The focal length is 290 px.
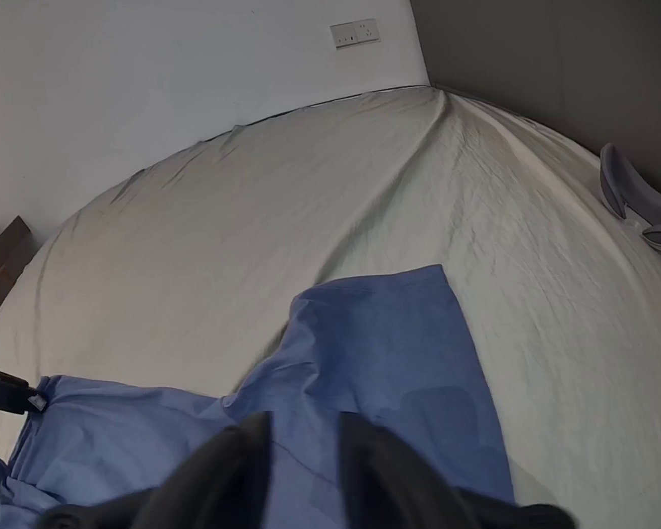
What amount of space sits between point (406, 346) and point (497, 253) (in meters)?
0.150

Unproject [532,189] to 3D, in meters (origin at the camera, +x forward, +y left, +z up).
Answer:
(0.340, -0.288, 0.113)

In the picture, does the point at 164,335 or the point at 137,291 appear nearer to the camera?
the point at 164,335

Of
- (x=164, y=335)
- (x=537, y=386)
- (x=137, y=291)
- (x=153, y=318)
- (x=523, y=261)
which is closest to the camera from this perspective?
(x=537, y=386)

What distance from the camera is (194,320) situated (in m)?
0.304

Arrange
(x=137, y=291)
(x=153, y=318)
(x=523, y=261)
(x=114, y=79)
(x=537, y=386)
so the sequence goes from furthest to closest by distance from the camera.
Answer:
(x=114, y=79), (x=137, y=291), (x=153, y=318), (x=523, y=261), (x=537, y=386)

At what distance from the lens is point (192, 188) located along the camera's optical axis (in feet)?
2.159

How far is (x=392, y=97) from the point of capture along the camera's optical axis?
2.864 feet

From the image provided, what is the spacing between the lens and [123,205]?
30.90 inches

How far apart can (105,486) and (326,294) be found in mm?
309

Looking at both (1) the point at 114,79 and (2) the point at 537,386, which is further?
(1) the point at 114,79

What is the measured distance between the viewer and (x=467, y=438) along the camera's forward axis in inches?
6.25

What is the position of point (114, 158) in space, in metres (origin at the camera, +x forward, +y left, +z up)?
(1.019, 0.973, 0.525)

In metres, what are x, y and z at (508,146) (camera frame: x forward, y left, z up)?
(0.448, -0.333, 0.226)

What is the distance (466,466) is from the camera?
144 millimetres

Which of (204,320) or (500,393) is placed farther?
(204,320)

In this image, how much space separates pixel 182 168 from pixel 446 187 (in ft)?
2.759

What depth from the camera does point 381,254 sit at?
0.313 metres

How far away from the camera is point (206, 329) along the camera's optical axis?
0.947 feet

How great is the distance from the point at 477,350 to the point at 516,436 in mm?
76

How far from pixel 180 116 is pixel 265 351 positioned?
3.807 ft

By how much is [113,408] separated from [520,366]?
0.415m

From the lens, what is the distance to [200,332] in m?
0.288
